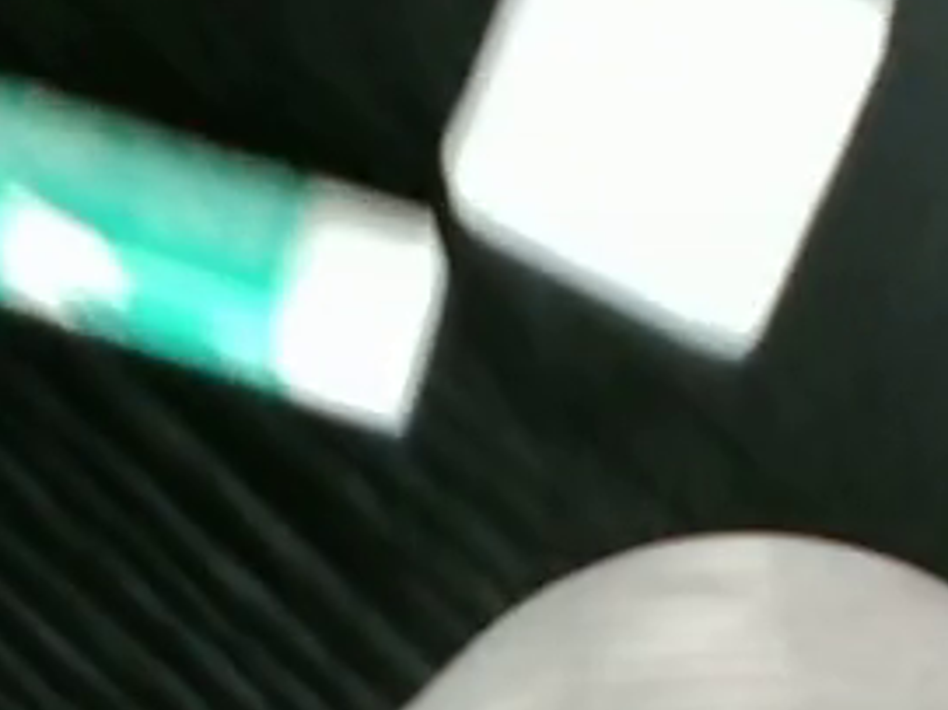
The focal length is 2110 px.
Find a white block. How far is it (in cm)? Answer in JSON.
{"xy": [687, 40], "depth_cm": 23.9}
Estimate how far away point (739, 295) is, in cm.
24.3
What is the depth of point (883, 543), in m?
0.246
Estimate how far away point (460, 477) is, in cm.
24.6
